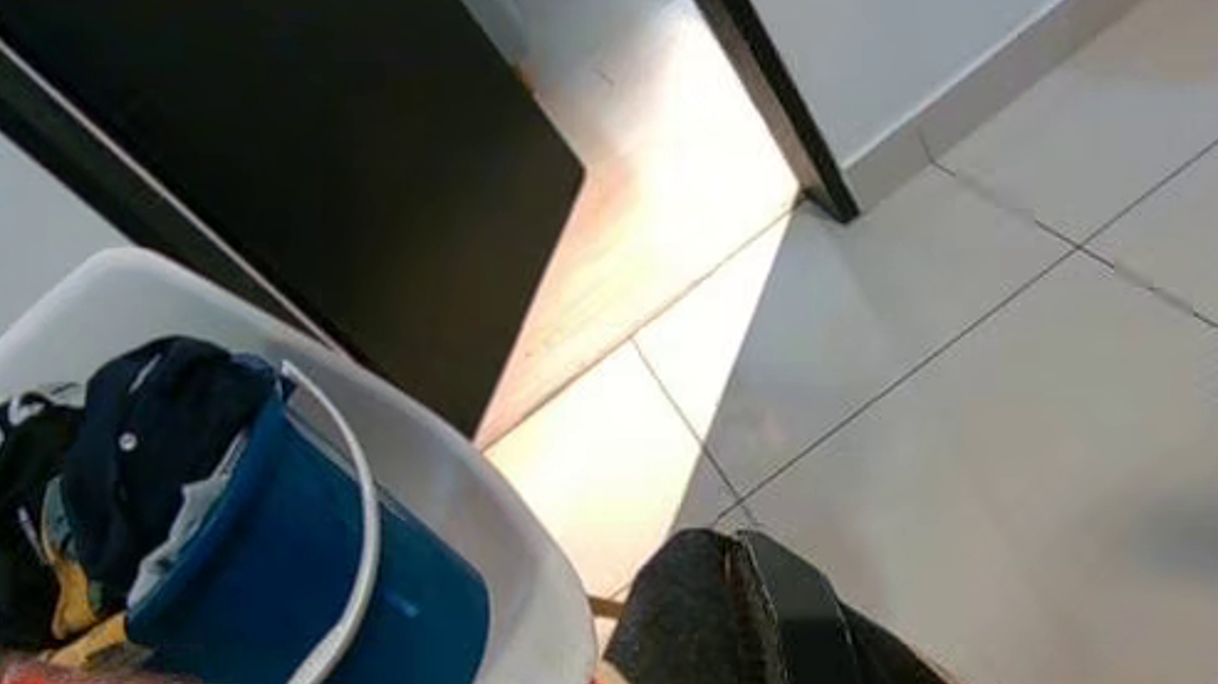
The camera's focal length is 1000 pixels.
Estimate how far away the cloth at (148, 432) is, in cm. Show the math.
Real size ~ 16.9 cm
Endpoints: (75, 536), (211, 344)
Size in pixels = sqrt((211 - 75)**2 + (536 - 344)**2) = 235 px
Distance = focal length * real size / size in pixels = 1000 * 16.9 / 235 = 71.9 cm
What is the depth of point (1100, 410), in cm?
101.5
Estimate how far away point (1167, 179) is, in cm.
114.3
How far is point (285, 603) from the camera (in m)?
0.707
